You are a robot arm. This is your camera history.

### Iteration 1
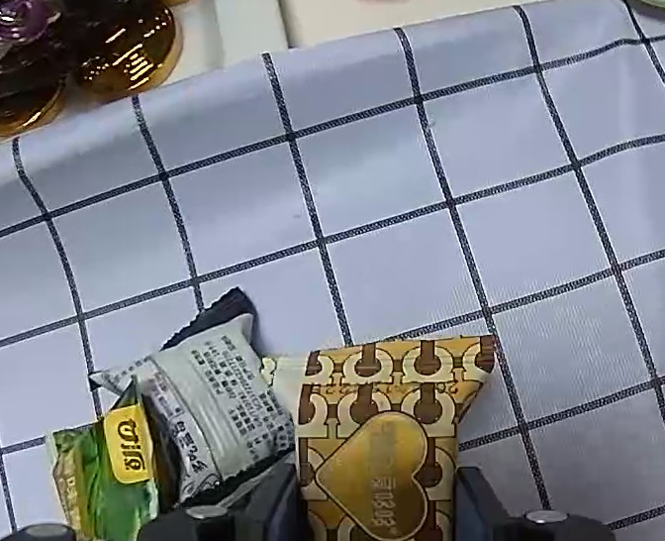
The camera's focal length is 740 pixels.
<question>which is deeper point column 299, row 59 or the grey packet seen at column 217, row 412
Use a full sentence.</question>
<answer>Ranking point column 299, row 59 and the grey packet seen at column 217, row 412 by depth, the farther comes out as point column 299, row 59.</answer>
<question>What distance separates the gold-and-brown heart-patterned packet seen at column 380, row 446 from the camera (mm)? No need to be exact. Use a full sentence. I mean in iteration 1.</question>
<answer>The camera's distance to the gold-and-brown heart-patterned packet seen at column 380, row 446 comes out to 133 mm.</answer>
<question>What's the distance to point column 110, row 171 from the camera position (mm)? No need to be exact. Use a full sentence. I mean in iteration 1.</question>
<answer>As far as I can tell, point column 110, row 171 is 214 mm from the camera.</answer>

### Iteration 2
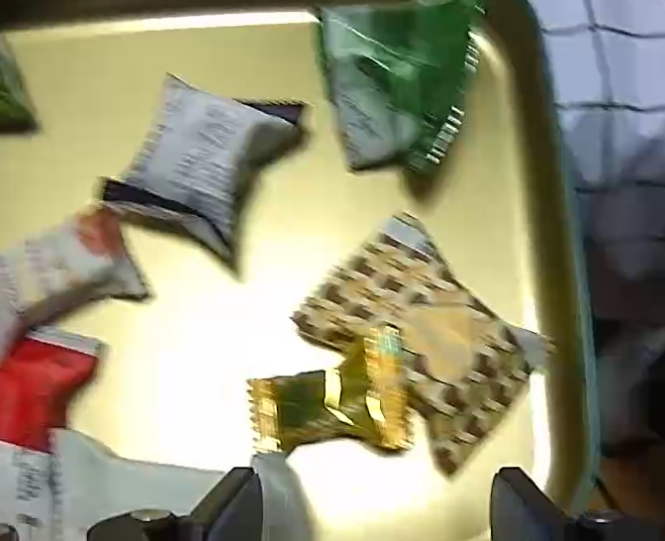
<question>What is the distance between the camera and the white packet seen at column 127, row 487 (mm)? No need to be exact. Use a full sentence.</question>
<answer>The white packet seen at column 127, row 487 lies at roughly 202 mm from the camera.</answer>
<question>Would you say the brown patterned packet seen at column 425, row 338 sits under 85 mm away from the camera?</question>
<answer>No</answer>
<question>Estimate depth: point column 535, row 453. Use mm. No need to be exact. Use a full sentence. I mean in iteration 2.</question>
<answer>From the lens, point column 535, row 453 is about 216 mm away.</answer>
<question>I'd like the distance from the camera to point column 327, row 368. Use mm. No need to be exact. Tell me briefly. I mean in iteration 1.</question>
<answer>The depth at point column 327, row 368 is 143 mm.</answer>
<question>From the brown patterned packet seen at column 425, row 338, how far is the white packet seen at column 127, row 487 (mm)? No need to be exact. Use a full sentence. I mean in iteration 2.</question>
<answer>The real-world distance between the brown patterned packet seen at column 425, row 338 and the white packet seen at column 127, row 487 is approximately 96 mm.</answer>
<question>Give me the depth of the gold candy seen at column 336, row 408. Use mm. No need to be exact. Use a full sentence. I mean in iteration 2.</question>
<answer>The gold candy seen at column 336, row 408 sits 205 mm from the camera.</answer>
